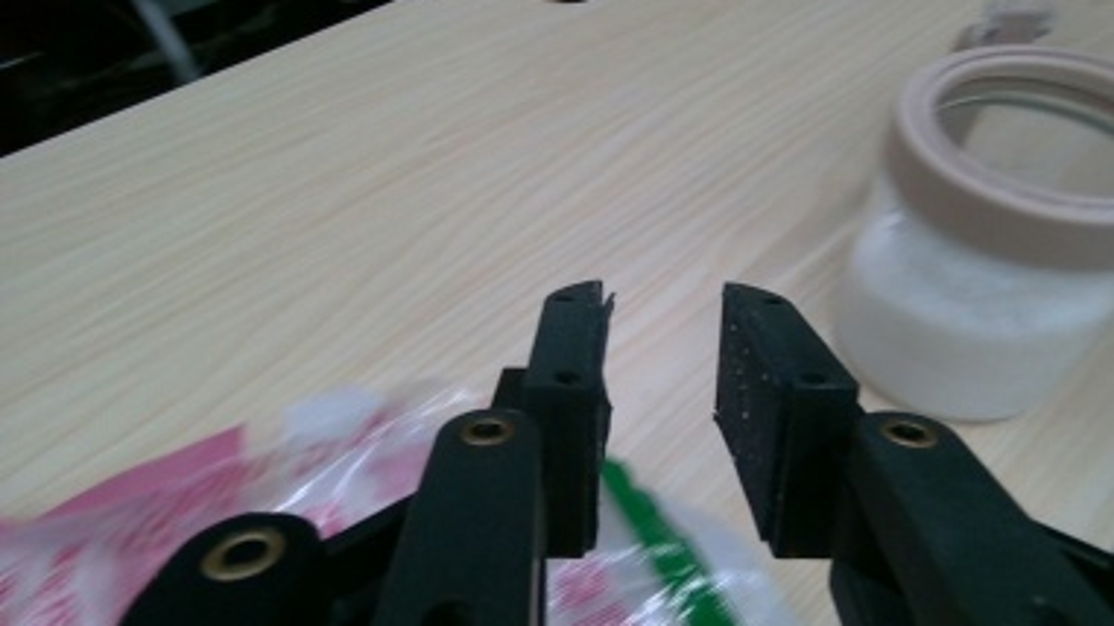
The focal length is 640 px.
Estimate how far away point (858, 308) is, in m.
0.214
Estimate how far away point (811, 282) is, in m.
0.259
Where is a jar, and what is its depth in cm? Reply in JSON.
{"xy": [1059, 159], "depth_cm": 19.3}
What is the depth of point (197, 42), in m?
1.553
